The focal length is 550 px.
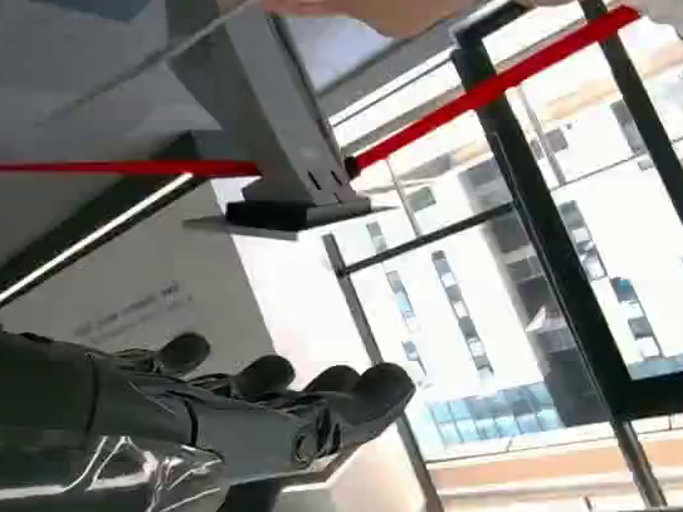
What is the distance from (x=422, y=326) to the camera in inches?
151.70

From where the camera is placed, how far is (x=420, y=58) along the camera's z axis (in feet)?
11.292

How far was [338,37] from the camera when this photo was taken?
2910mm

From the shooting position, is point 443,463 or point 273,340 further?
point 443,463

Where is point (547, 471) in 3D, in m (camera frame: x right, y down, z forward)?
(1.235, 1.309, 3.524)

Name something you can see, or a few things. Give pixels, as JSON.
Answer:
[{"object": "card", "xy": [205, 30]}]

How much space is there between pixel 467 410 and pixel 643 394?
1053mm

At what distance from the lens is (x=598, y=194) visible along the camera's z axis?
3.202m

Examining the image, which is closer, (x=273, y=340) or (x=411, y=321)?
(x=273, y=340)

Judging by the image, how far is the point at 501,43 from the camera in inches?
134.64

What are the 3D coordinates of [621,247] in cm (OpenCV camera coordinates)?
(149.2, -5.0, 315.1)

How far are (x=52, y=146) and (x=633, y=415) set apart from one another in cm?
333.7

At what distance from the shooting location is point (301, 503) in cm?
305.2

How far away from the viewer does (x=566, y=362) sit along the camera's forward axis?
11.340ft

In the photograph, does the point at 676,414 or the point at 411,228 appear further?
the point at 411,228

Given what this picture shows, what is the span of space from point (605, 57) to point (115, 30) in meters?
2.551

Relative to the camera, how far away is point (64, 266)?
371.1 cm

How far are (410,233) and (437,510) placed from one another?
6.128 feet
